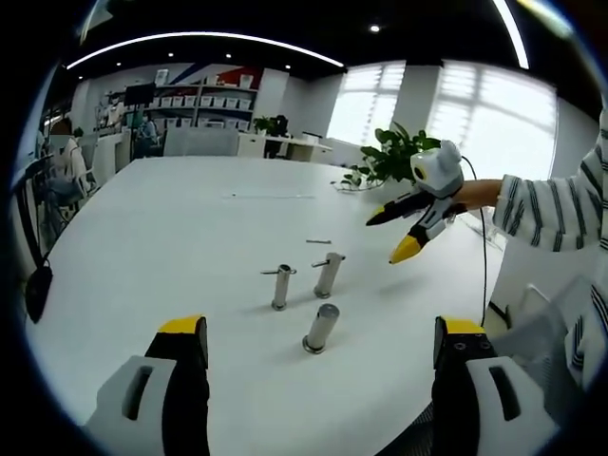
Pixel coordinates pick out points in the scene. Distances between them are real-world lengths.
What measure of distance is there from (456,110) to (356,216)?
2.460 meters

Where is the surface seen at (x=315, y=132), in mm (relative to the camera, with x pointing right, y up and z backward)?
(-29, 2341, -4350)

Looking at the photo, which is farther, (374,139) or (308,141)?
(308,141)

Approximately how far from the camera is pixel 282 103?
4.484 meters

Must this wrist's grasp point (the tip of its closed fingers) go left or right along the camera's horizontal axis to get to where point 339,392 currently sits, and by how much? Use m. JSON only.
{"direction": "right", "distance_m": 0.019}

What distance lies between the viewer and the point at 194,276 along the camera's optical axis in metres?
0.237

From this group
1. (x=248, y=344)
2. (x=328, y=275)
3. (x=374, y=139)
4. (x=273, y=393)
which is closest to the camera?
(x=273, y=393)

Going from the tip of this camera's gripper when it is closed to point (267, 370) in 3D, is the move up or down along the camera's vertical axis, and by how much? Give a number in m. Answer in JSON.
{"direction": "down", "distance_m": 0.078}

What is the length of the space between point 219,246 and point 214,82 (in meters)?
5.234

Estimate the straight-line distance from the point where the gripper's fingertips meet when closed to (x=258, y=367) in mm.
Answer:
107

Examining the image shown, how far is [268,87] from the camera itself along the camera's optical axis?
13.408 feet

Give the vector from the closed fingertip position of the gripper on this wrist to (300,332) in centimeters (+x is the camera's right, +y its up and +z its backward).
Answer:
(-2.3, -5.7, -9.7)

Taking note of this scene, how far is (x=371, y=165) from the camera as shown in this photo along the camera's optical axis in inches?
30.96

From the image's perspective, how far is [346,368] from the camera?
0.181m

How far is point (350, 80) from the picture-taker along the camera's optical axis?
332.7cm

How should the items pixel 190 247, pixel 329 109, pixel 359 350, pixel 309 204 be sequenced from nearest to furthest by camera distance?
pixel 359 350 < pixel 190 247 < pixel 309 204 < pixel 329 109

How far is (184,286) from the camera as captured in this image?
8.56 inches

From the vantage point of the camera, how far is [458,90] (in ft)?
5.242

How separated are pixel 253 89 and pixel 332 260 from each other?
530.0 centimetres

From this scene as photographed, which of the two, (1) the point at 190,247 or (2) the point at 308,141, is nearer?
(1) the point at 190,247

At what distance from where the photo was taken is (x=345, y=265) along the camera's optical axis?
35.5cm

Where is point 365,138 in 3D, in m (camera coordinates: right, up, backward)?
(0.845, 1.645, -3.204)

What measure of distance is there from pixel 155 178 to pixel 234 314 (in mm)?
607

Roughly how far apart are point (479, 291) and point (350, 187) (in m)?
0.667

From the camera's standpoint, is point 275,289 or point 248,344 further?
point 275,289

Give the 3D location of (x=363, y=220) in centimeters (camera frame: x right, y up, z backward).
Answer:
(13.3, 3.2, -56.8)

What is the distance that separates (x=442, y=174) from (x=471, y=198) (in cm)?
7.0
